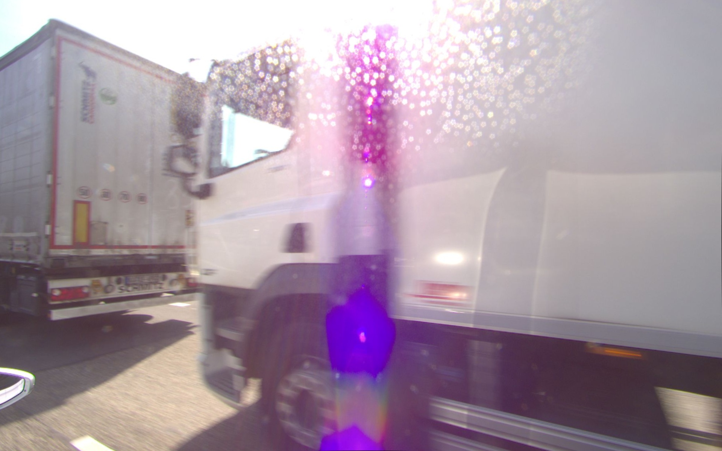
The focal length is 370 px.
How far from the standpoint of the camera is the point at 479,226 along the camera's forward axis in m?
1.49

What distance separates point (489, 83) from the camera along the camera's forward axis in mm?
1438

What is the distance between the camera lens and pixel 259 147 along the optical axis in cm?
260

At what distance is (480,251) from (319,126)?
122 centimetres

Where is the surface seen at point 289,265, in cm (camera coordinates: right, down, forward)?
(-44, 19, 223)

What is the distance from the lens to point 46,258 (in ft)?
14.9

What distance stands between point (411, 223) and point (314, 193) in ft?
2.14

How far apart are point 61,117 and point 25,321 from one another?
4025 millimetres

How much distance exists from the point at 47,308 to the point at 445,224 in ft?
18.4

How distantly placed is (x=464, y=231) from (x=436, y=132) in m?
0.43

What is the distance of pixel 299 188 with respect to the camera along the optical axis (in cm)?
233

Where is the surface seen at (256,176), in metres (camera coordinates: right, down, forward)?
(-0.72, -0.37, 2.53)

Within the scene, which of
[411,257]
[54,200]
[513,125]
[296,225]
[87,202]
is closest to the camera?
[513,125]

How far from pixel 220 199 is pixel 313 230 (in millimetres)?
991

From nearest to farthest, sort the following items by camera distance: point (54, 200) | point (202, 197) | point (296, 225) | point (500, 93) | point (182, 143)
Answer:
point (500, 93)
point (296, 225)
point (182, 143)
point (202, 197)
point (54, 200)

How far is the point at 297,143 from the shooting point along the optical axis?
232 centimetres

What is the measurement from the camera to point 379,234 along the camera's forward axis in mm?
2230

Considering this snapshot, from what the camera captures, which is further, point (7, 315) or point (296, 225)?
point (7, 315)

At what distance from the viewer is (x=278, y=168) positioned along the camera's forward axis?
2.38 meters

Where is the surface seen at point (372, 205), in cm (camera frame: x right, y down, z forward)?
(6, -15, 219)

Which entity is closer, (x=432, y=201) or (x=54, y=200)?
(x=432, y=201)

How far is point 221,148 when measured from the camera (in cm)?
253
